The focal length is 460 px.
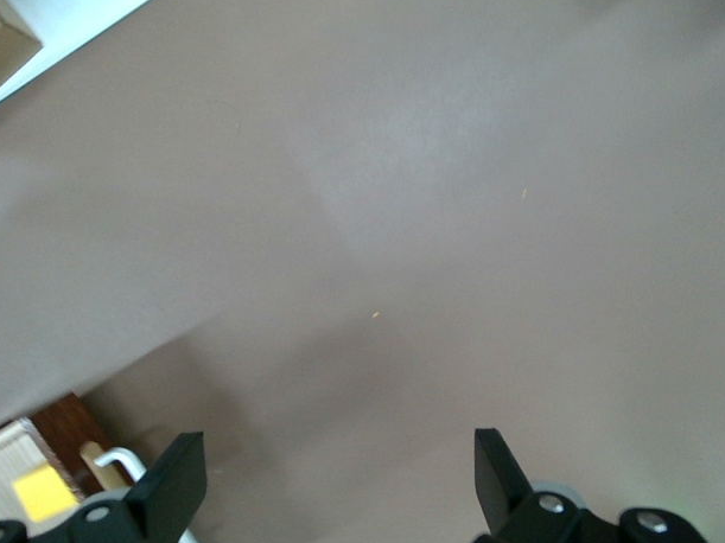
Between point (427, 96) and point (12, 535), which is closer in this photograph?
point (12, 535)

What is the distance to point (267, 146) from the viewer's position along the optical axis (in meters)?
0.580

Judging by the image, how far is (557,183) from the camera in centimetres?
57.4

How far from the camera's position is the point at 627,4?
1.779 ft

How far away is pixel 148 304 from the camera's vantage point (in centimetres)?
61.3

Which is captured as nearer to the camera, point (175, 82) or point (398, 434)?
point (175, 82)

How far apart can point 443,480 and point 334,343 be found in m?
0.249

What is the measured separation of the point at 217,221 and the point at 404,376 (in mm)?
319

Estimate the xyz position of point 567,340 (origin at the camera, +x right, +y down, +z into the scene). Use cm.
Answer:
(27.2, 9.2, 60.1)

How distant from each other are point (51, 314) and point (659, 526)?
711mm

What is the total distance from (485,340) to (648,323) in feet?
0.707

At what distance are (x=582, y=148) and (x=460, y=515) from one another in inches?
20.56

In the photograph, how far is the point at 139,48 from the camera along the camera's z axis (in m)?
0.569

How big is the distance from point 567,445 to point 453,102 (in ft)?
1.584

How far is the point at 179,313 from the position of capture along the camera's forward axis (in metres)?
0.614

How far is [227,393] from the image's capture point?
62.7 centimetres

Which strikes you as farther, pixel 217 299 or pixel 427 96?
pixel 217 299

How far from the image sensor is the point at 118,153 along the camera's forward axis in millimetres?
588

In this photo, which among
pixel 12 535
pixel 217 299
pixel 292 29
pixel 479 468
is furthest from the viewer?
pixel 217 299

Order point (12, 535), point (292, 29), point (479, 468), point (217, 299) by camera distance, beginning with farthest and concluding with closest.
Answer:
point (217, 299), point (292, 29), point (479, 468), point (12, 535)

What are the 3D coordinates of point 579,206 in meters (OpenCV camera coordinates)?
(0.276, -0.082, 0.577)

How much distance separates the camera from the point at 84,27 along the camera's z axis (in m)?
0.568

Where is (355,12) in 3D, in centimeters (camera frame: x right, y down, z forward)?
(-0.8, -31.5, 55.4)
